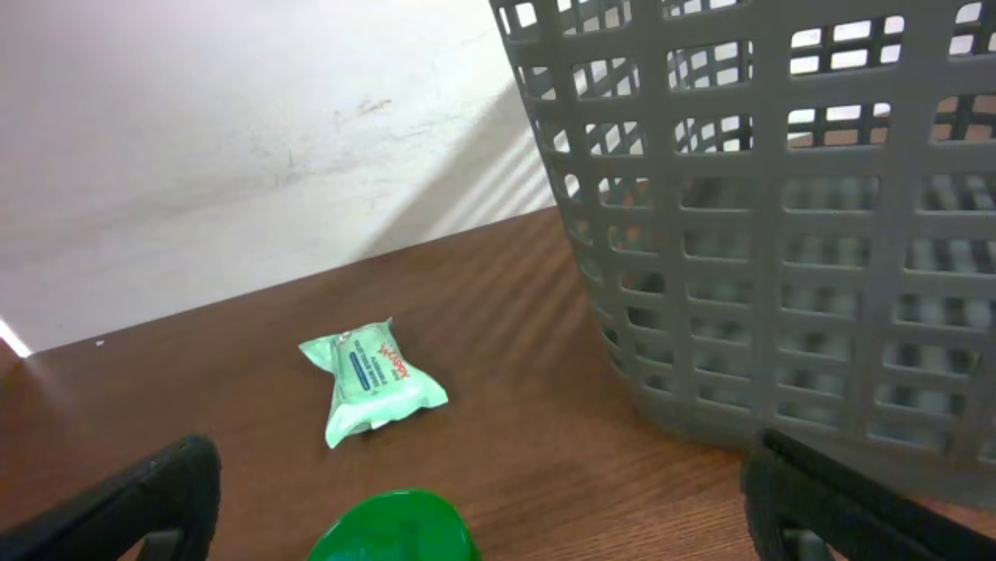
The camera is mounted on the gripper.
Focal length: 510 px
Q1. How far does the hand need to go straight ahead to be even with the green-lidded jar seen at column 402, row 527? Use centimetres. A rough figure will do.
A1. 6 centimetres or so.

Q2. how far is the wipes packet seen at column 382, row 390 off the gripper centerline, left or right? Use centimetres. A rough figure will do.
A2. That's 8 centimetres to the left.

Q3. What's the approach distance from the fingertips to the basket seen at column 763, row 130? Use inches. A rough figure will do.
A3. About 4 inches.

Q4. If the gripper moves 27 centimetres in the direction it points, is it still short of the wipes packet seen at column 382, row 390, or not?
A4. Nope.

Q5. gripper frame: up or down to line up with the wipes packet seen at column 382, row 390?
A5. You'd move down.

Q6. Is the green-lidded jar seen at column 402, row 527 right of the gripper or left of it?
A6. I'm going with left.

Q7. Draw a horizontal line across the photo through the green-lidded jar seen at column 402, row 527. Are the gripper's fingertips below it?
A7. Nope.

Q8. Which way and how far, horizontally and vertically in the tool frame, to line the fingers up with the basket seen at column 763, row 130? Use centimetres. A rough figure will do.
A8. It's 8 centimetres to the right and 5 centimetres up in the gripper's frame.

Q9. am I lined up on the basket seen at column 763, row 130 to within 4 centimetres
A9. Nope.

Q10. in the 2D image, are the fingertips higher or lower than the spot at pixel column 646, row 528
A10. In the 2D image, the fingertips appear higher than the spot at pixel column 646, row 528.

